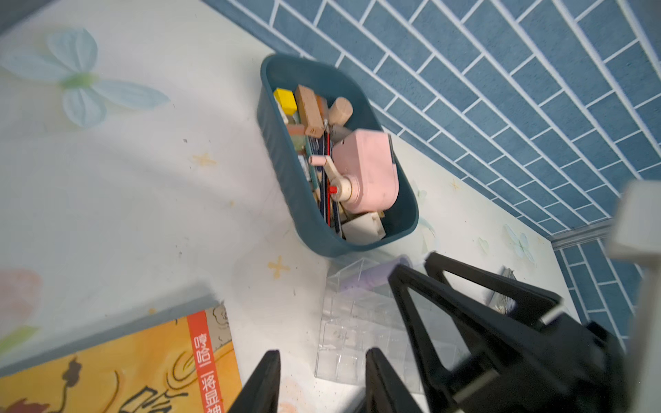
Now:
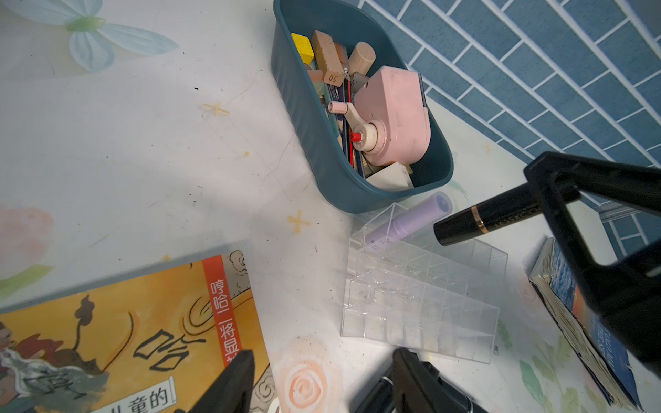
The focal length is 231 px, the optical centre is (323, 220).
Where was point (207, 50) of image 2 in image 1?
[196, 102]
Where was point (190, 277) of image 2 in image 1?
[175, 333]
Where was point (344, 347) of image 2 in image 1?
[318, 387]
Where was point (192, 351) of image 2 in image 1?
[175, 405]
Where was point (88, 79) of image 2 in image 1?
[80, 135]
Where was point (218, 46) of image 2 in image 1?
[207, 97]
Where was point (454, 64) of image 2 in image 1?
[424, 112]
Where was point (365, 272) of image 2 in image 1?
[339, 313]
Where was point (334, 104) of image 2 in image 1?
[313, 158]
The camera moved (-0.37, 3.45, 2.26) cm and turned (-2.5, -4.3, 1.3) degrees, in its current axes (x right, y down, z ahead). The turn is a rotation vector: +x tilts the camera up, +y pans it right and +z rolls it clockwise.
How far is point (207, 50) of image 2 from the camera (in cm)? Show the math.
In image 1: (196, 102)
Lens distortion: small, but non-square pixels can throw off triangulation
Depth by eye ≈ 24.9 cm
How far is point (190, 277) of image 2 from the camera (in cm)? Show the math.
In image 1: (175, 333)
Lens distortion: small, but non-square pixels can throw off triangulation
Depth by eye ≈ 15.3 cm
